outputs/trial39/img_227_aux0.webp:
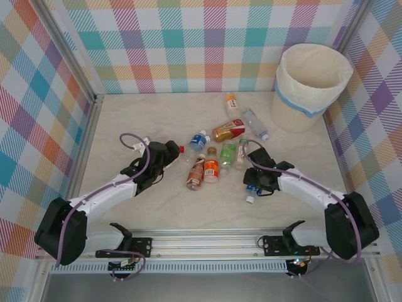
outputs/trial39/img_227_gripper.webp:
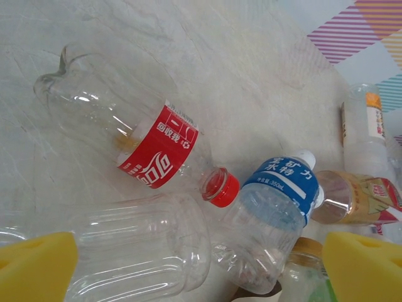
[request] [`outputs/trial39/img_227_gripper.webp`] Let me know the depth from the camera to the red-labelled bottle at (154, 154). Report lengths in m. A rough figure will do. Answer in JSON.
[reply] {"result_m": 0.16}
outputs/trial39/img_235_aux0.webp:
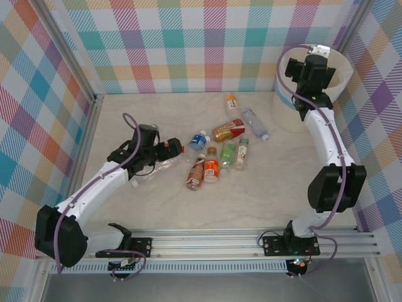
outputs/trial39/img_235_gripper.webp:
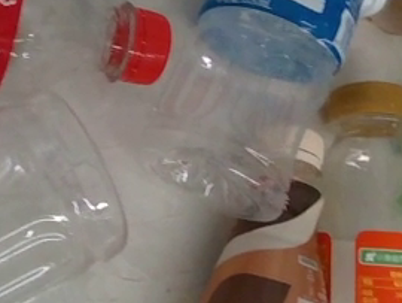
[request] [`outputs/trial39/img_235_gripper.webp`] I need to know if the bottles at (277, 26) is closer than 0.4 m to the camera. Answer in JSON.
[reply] {"result": true}
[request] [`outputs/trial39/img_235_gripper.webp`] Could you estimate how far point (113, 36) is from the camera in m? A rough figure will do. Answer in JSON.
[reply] {"result_m": 0.22}
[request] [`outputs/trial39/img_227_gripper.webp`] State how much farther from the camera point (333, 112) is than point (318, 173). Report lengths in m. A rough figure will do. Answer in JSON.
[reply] {"result_m": 0.13}
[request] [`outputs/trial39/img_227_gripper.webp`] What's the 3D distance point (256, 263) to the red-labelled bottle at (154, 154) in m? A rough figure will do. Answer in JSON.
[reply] {"result_m": 0.11}
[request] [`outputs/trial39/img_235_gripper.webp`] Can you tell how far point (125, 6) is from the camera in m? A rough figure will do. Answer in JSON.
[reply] {"result_m": 0.22}
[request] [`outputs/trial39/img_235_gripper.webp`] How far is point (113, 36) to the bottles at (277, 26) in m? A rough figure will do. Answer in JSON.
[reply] {"result_m": 0.07}
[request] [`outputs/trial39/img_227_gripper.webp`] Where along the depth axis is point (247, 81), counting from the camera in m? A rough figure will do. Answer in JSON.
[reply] {"result_m": 0.32}
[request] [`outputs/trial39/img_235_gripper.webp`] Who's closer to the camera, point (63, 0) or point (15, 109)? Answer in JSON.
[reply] {"result": "point (63, 0)"}
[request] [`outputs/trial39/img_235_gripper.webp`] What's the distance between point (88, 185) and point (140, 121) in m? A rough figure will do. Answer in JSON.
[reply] {"result_m": 0.04}
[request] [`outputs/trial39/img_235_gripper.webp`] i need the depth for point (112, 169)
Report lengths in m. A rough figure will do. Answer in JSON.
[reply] {"result_m": 0.26}
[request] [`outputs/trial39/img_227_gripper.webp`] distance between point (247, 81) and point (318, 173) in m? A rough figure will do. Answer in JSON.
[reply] {"result_m": 0.15}
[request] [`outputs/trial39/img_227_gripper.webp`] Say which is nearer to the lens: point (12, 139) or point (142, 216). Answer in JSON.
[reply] {"result": "point (12, 139)"}
